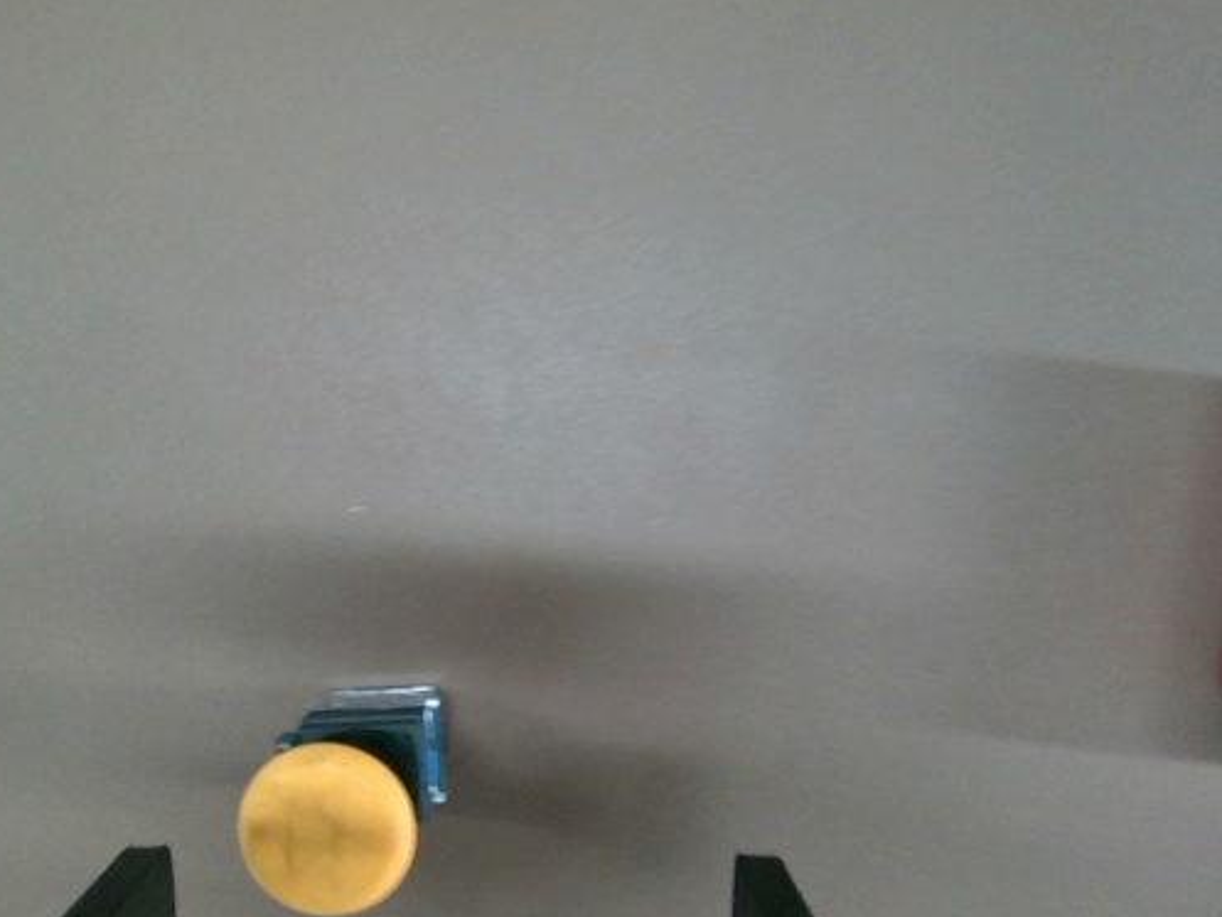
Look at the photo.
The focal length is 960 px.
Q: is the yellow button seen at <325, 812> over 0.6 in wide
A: Yes.
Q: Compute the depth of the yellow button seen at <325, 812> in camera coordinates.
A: 20.7 cm.
